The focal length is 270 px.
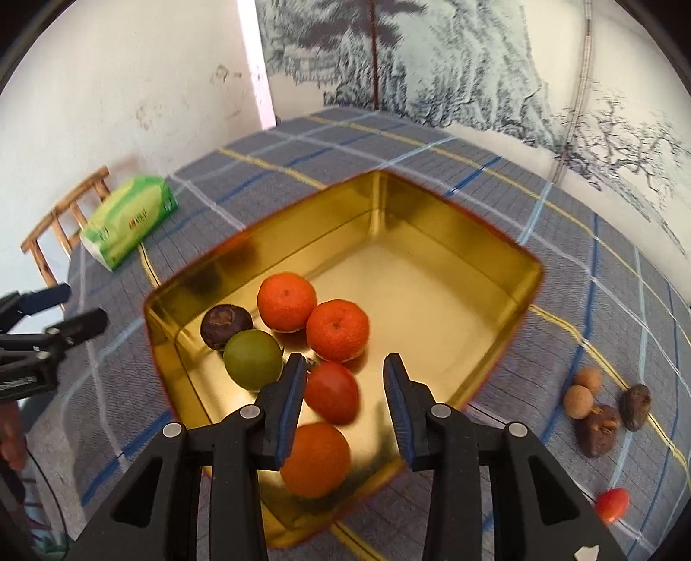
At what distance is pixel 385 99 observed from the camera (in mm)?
561

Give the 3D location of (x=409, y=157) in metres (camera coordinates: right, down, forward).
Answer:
(0.099, -0.205, 0.356)

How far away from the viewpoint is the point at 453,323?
0.183 metres

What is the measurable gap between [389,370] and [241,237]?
0.141 m

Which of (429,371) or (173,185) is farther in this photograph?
(173,185)

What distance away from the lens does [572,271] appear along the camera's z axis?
8.22 inches

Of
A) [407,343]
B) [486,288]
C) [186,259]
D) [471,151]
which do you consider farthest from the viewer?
[471,151]

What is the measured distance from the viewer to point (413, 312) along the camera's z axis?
19.1 centimetres

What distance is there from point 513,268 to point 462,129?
1.659 ft

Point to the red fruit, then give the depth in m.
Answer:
(331, 392), 0.136 m

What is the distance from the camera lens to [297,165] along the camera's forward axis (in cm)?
34.7

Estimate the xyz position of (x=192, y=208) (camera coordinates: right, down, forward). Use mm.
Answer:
(-203, -113, 302)

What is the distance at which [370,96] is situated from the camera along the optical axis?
57.9cm

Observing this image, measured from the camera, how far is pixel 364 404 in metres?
0.153

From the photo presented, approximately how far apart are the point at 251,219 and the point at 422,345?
0.716 feet

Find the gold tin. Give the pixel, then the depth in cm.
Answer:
[454, 242], 21.6 cm

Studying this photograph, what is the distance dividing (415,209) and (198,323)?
0.699ft

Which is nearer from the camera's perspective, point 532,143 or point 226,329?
point 226,329

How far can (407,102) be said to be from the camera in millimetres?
534
